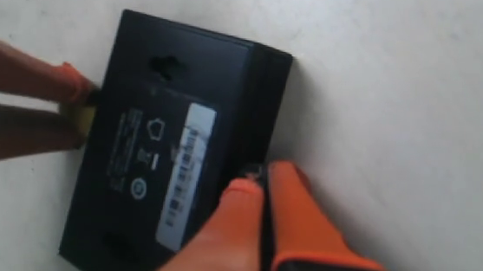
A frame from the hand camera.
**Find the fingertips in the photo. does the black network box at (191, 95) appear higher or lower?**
higher

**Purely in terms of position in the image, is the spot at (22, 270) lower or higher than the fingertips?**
lower

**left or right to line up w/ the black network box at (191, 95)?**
left

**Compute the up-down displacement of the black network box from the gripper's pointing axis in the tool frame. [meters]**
0.03 metres up

